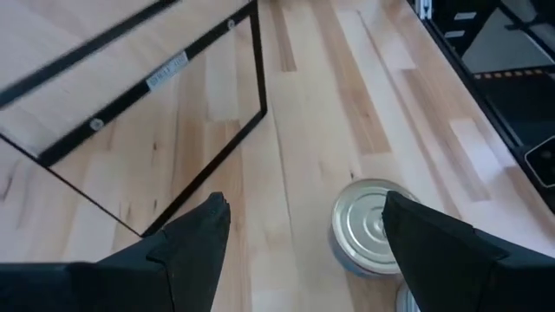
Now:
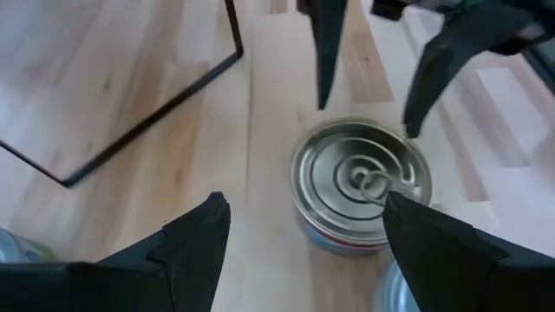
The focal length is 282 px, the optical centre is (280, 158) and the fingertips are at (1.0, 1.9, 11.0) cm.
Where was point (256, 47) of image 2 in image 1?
[275, 105]
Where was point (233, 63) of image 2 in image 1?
[259, 121]
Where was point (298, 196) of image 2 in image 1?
[340, 237]
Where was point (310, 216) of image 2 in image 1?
[349, 252]
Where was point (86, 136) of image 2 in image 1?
[149, 193]
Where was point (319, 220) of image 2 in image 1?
[355, 256]
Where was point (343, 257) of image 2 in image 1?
[372, 280]
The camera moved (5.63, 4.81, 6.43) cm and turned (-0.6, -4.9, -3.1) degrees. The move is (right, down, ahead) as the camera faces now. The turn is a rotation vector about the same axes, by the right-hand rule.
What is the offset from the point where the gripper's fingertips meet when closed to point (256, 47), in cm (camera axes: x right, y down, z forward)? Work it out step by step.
Match in image 1: (275, 105)
Lens distortion: small
Corrected for the turn = (275, 105) rotated by (0.6, 4.9, 3.1) degrees = (302, 102)
Parallax in y = 102 - 47 = 55 px
Pixels from centre = 102 - 158 = -56 px
Depth = (focal length * move down - pixels from centre * move ahead) / parallax = (282 * 4.81 - (-56) * 6.43) / 55 = (1356.42 - (-360.08)) / 55 = 1716.5 / 55 = 31.2 cm
Right of the camera ≈ -2.7 cm
Down from the camera ≈ -12.5 cm
From the fingertips = (right, down, depth) - fingertips = (-2.7, -12.5, 31.2) - (1.0, 1.9, 11.0) = (-3.7, -14.4, 20.2) cm
Between the fingers? no
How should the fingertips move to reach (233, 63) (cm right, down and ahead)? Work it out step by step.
Match in image 1: (259, 121)
Lens distortion: small
Corrected for the turn = (259, 121) rotated by (0.6, 4.9, 3.1) degrees = (285, 118)
Parallax in y = 118 - 63 = 55 px
Pixels from centre = 118 - 158 = -40 px
Depth = (focal length * move down - pixels from centre * move ahead) / parallax = (282 * 4.81 - (-40) * 6.43) / 55 = (1356.42 - (-257.2)) / 55 = 1613.62 / 55 = 29.3 cm
Right of the camera = (x - centre x) * depth / focal length = (233 - 280) * 29.3 / 282 = -4.9 cm
Down from the camera = (y - centre y) * depth / focal length = (63 - 158) * 29.3 / 282 = -9.9 cm
From the fingertips = (right, down, depth) - fingertips = (-4.9, -9.9, 29.3) - (1.0, 1.9, 11.0) = (-5.9, -11.8, 18.3) cm
Between the fingers? no
